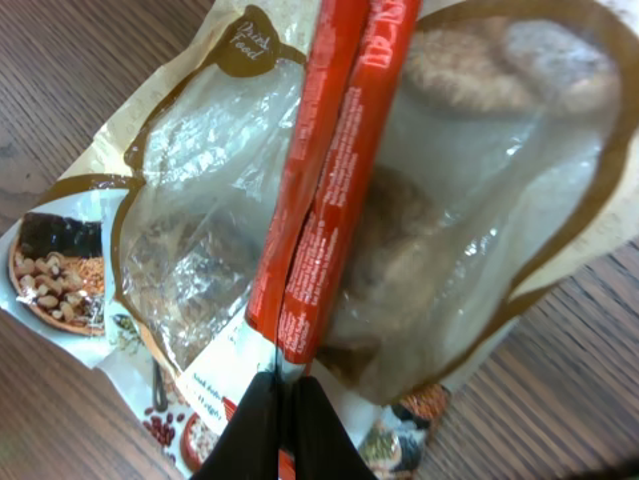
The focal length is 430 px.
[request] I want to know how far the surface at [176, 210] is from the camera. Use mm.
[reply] Roughly 141 mm from the viewpoint.
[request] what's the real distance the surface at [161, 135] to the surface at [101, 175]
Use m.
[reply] Roughly 0.029 m.
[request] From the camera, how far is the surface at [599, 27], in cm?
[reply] Somewhere near 10.5 cm.
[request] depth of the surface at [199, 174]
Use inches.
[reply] The camera is 5.6 in from the surface at [199, 174].
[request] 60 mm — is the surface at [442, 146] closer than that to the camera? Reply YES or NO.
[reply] NO
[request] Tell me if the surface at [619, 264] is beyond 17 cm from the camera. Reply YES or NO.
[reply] NO
